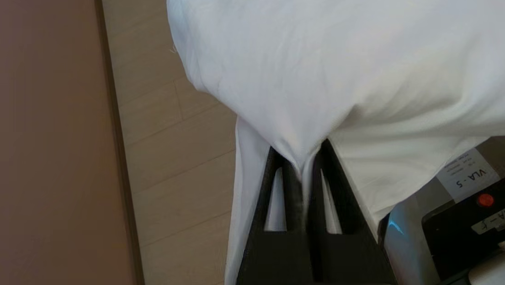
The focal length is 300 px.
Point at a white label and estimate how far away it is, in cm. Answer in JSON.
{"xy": [466, 175], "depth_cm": 64.5}
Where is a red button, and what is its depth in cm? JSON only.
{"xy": [485, 200], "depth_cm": 61.6}
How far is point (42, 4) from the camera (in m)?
1.075
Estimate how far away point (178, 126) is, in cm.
115.2
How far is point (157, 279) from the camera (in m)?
0.972
